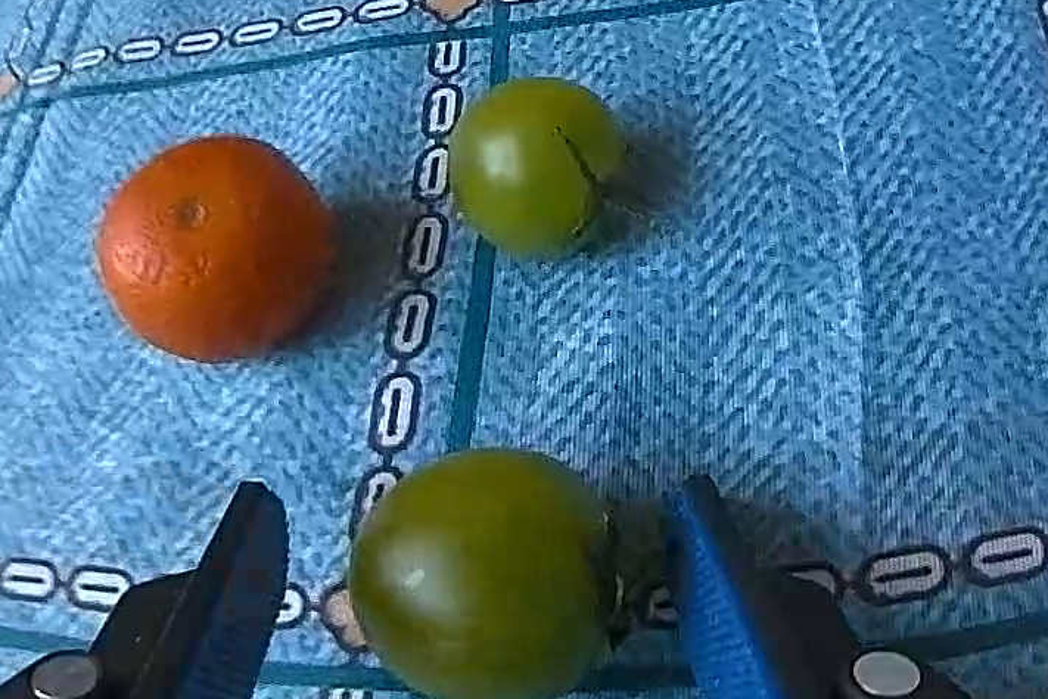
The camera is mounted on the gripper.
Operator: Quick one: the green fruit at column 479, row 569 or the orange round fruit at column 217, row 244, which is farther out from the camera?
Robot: the orange round fruit
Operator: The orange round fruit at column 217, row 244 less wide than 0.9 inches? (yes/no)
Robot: no
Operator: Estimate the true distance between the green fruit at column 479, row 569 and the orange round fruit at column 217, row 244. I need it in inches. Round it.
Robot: around 3 inches
